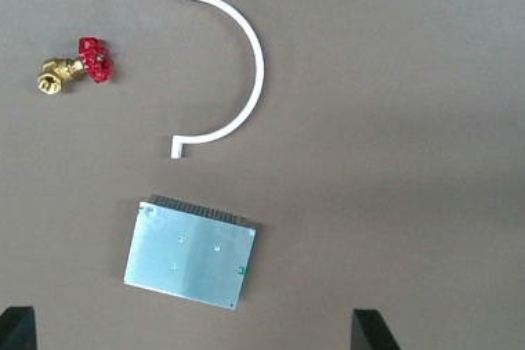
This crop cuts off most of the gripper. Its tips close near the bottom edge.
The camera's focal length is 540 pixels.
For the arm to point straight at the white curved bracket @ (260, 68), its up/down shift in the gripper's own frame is 9.8 centimetres up.
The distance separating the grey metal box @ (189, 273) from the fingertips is 44.3 centimetres.
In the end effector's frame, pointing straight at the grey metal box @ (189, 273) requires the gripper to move down.
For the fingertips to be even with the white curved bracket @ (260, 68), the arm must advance 41.8 centimetres.
